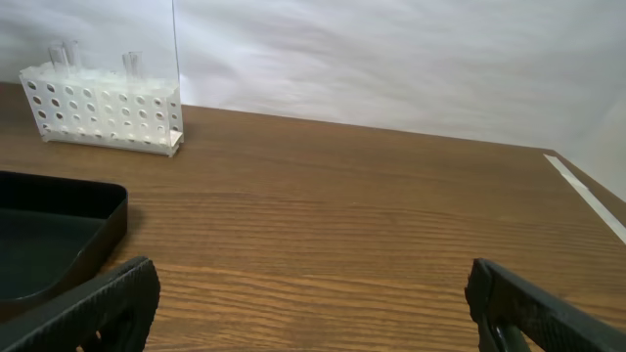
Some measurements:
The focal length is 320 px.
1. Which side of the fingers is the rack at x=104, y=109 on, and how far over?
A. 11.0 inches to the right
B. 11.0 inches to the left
B.
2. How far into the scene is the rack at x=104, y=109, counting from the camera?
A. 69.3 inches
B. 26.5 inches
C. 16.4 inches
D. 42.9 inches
C.
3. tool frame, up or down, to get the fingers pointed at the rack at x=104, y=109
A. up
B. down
B.
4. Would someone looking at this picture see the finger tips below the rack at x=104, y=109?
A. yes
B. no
A.
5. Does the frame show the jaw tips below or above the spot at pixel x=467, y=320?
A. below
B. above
B.
